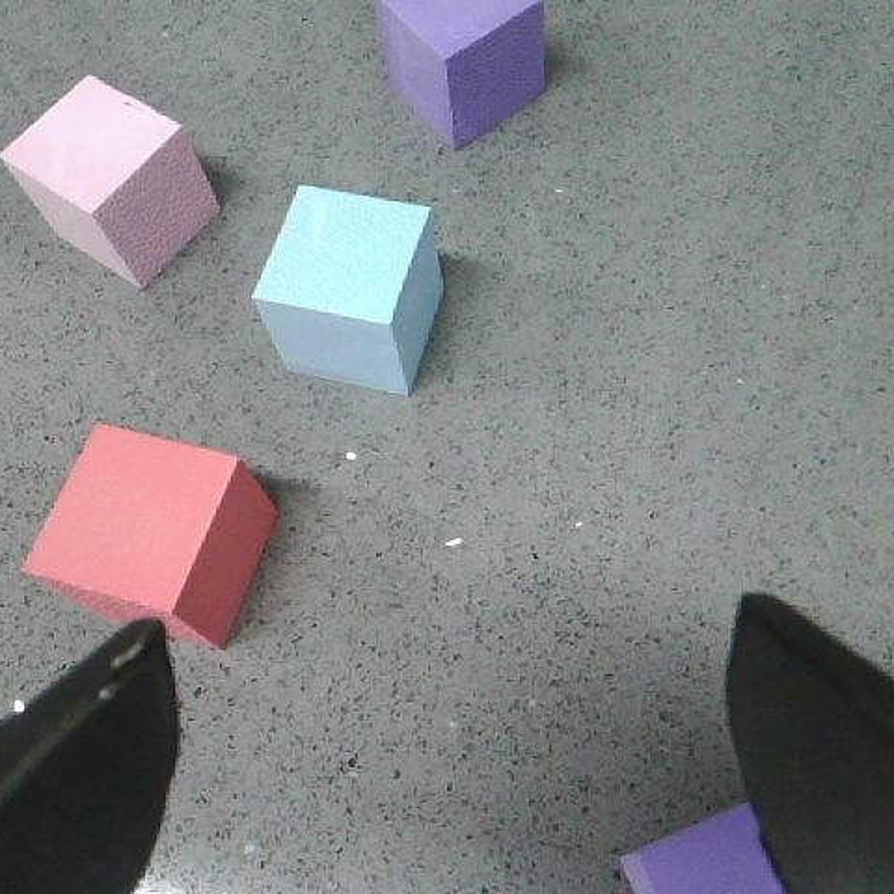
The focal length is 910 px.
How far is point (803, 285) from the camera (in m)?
0.426
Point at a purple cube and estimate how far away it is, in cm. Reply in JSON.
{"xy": [462, 56], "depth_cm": 43.0}
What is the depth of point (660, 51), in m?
0.498
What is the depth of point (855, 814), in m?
0.086
